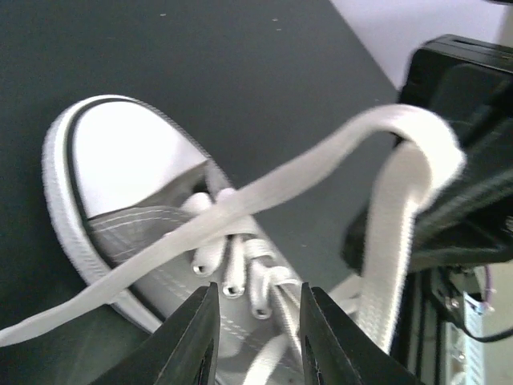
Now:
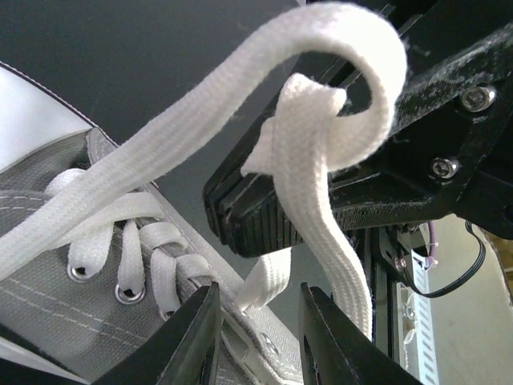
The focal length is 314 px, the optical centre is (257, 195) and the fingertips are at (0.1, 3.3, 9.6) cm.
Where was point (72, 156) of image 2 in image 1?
[196, 182]
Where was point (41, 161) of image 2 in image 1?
[178, 185]
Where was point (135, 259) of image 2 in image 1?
[237, 265]
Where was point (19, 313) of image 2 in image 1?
[160, 293]
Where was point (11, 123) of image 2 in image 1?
[162, 157]
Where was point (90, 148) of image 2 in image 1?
[207, 176]
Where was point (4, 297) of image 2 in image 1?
[152, 280]
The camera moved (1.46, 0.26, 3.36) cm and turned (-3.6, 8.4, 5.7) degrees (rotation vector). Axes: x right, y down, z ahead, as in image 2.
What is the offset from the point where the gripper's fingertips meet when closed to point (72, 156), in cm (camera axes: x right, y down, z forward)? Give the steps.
In image 1: (196, 182)
Lens distortion: small
Corrected for the turn = (196, 182) rotated by (3.6, -8.4, -5.7) degrees = (144, 170)
Shift in x = 144 - 72 = 72 px
Pixels from centre = 144 - 257 = -113 px
Depth = (focal length * move right - pixels from centre * move ahead) / shift = (314 * 1.46 - (-113) * 3.36) / 72 = (458.44 - (-379.68)) / 72 = 838.12 / 72 = 11.6 cm
Right of the camera = (x - centre x) * depth / focal length = (72 - 257) * 11.6 / 314 = -6.8 cm
Down from the camera = (y - centre y) * depth / focal length = (156 - 195) * 11.6 / 314 = -1.4 cm
From the fingertips = (right, down, depth) - fingertips = (-6.8, -1.4, 11.6) - (0.1, 3.3, 9.6) = (-6.9, -4.7, 2.0) cm
Between the fingers? no
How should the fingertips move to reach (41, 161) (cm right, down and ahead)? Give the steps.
In image 1: (178, 185)
Lens distortion: small
Corrected for the turn = (178, 185) rotated by (3.6, -8.4, -5.7) degrees = (125, 175)
Shift in x = 125 - 41 = 84 px
Pixels from centre = 125 - 257 = -132 px
Depth = (focal length * move right - pixels from centre * move ahead) / shift = (314 * 1.46 - (-132) * 3.36) / 84 = (458.44 - (-443.52)) / 84 = 901.96 / 84 = 10.7 cm
Right of the camera = (x - centre x) * depth / focal length = (41 - 257) * 10.7 / 314 = -7.4 cm
Down from the camera = (y - centre y) * depth / focal length = (161 - 195) * 10.7 / 314 = -1.2 cm
From the fingertips = (right, down, depth) - fingertips = (-7.4, -1.2, 10.7) - (0.1, 3.3, 9.6) = (-7.5, -4.5, 1.1) cm
Between the fingers? no
